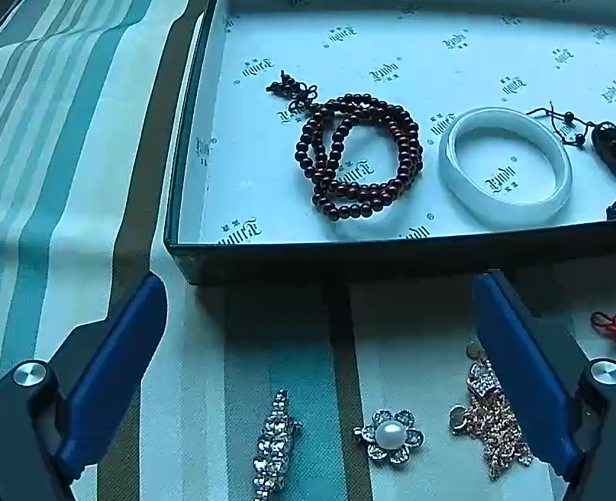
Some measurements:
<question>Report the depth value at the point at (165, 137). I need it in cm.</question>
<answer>22.7 cm</answer>
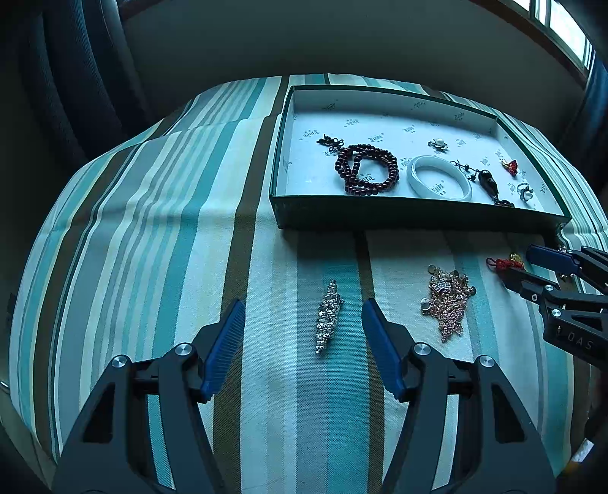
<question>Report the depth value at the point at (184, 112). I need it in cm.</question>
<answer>37.2 cm</answer>
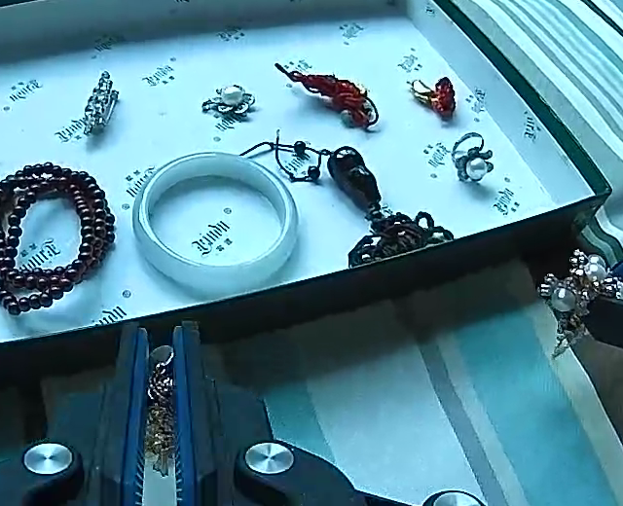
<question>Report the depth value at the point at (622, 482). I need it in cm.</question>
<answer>22.0 cm</answer>
